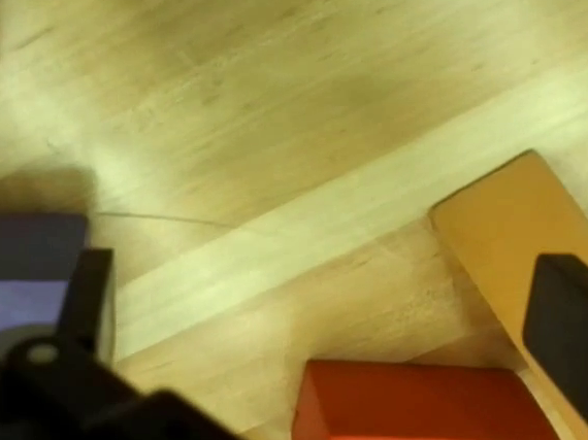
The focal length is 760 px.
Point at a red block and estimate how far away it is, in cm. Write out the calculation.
Location: (378, 409)
Endpoints: (297, 407), (543, 416)
Span in pixels = √((543 - 297)² + (416 - 407)²) = 246 px
Physical span ≈ 8.0 cm
Distance from the camera = focal length · physical span / span in pixels = 760 · 8.0 / 246 = 24.7 cm
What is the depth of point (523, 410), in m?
0.249
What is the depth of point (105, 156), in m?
0.229
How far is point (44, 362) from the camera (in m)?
0.111
